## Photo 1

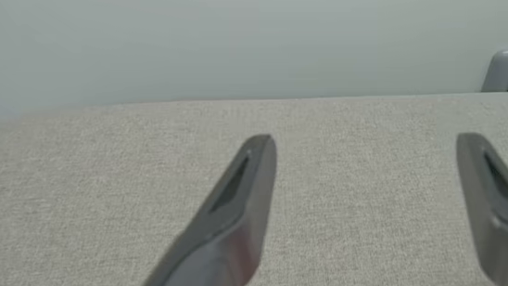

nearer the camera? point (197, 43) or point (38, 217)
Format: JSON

{"value": "point (38, 217)"}

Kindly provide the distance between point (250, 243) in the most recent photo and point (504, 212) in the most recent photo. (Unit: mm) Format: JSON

{"value_mm": 44}

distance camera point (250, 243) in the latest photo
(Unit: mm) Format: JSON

{"value_mm": 85}

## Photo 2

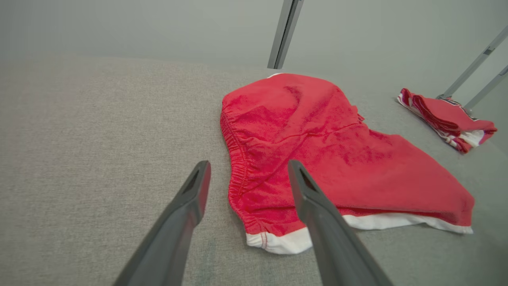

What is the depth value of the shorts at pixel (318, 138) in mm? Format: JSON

{"value_mm": 262}

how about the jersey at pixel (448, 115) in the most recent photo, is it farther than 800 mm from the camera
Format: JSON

{"value": false}

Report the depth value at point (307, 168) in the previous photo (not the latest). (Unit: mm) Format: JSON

{"value_mm": 342}

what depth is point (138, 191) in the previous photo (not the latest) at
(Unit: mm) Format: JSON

{"value_mm": 345}

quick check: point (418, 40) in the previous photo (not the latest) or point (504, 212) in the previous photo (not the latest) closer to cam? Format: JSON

{"value": "point (504, 212) in the previous photo (not the latest)"}

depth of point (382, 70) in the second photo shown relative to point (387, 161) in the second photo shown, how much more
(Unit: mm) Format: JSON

{"value_mm": 616}

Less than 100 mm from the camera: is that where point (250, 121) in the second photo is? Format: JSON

{"value": false}

